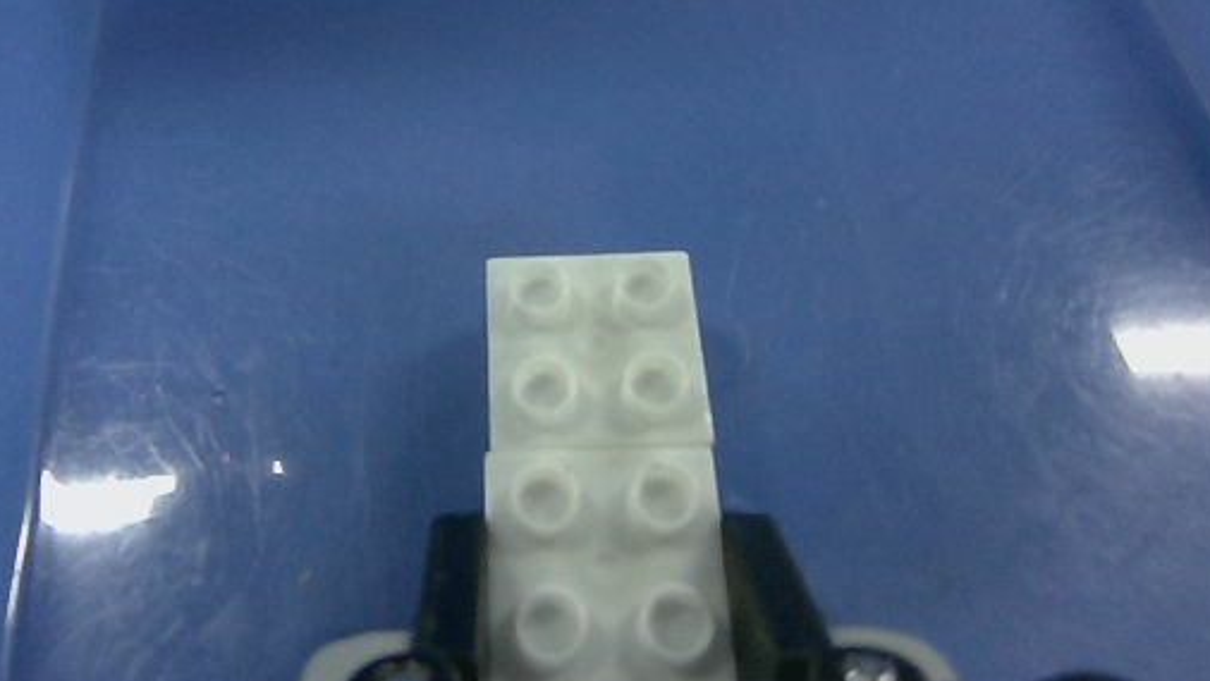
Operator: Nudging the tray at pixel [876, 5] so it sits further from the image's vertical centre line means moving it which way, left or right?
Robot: right
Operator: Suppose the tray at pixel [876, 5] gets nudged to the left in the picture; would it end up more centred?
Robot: yes
